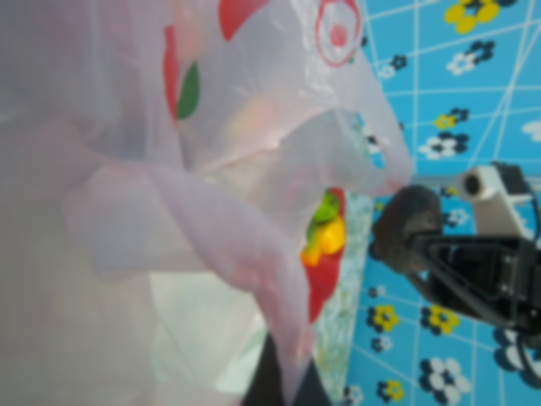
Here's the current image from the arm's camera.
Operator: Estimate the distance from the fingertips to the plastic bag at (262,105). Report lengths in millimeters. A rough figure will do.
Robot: Measured from the fingertips, the plastic bag at (262,105) is 139 millimetres away.
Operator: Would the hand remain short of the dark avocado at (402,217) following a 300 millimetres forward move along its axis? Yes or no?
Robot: no
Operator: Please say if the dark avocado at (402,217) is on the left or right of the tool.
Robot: For alignment with the dark avocado at (402,217), the direction of travel is right.
